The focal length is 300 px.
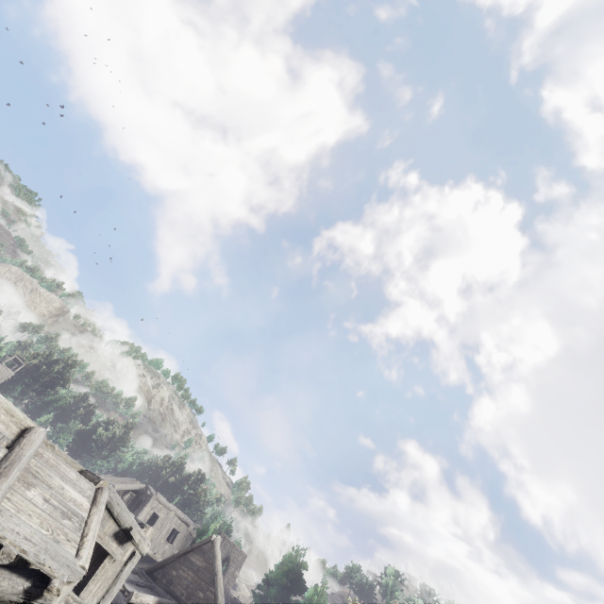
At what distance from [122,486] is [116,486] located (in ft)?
1.46

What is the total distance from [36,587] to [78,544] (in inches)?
41.3

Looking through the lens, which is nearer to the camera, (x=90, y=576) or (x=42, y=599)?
(x=42, y=599)

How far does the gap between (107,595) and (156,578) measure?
1209cm

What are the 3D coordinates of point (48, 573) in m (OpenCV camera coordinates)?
(-4.92, 5.27, 5.87)

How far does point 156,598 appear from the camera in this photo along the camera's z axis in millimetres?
14367

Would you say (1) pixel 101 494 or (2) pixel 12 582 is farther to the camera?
(1) pixel 101 494

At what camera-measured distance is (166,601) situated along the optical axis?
1466 cm

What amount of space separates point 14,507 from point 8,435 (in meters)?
1.94

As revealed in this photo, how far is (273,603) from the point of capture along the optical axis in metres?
34.1

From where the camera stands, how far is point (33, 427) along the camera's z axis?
25.8 ft

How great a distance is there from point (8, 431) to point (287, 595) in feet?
136

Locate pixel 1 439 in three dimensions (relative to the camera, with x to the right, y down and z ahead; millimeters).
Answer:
(-7064, 3227, 7098)

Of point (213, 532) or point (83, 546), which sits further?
point (213, 532)

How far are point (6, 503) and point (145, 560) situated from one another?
26490 millimetres

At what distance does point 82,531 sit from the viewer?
717 centimetres

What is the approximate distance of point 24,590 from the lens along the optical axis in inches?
226

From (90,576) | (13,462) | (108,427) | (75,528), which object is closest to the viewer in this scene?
(13,462)

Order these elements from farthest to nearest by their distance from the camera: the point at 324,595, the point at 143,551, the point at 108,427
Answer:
the point at 108,427 > the point at 324,595 > the point at 143,551

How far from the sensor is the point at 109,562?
336 inches

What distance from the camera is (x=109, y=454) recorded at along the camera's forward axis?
5759cm

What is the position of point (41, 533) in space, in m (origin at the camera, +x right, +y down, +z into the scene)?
(-5.39, 4.79, 6.24)

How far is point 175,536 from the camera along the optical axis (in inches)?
993
